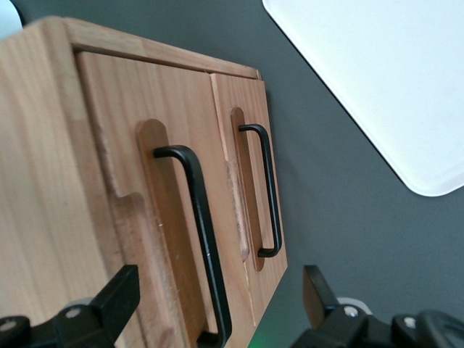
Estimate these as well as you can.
How far in front of the end effector tip, along its axis, is the thin dark bar handle at (222,312)? A rough figure will do. Don't use digits.
Forty-nine millimetres.
does the gripper's pointing line pass within 40 millimetres of the thin dark bar handle at (222,312)
Nope.
